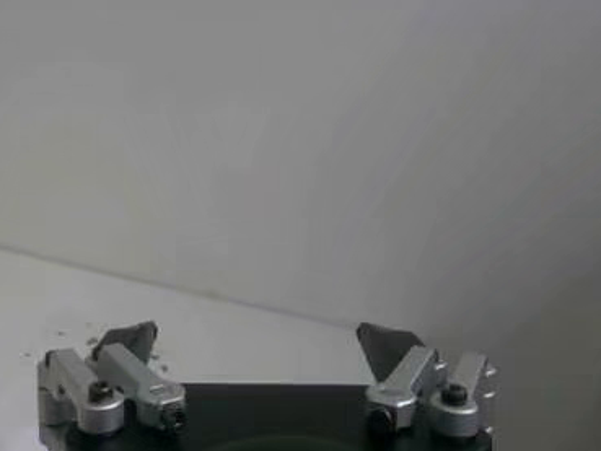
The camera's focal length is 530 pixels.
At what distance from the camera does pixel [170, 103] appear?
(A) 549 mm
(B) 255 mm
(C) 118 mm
A
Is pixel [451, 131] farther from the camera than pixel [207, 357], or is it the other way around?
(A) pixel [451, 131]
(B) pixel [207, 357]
A
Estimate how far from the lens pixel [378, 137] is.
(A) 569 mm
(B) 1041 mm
A
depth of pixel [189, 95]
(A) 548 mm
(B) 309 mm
A
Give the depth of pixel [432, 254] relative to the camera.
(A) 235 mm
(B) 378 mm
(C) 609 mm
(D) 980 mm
C
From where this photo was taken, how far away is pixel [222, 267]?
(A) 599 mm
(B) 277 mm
A
